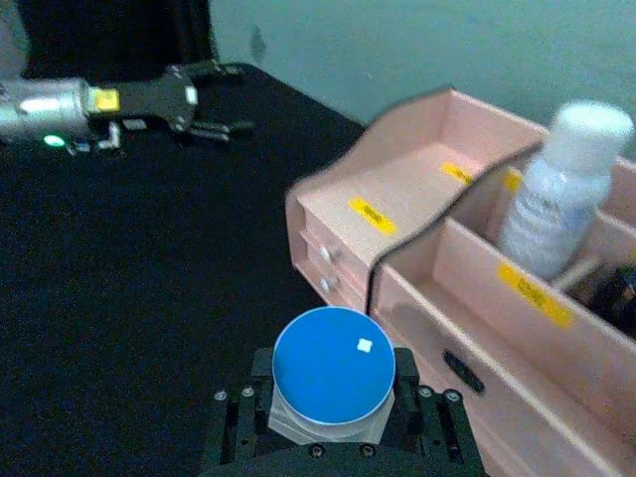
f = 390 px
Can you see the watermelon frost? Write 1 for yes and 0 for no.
0
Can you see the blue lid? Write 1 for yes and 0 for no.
1
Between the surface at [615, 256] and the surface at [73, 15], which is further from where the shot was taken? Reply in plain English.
Out of the surface at [73, 15] and the surface at [615, 256], the one further from the camera is the surface at [73, 15].
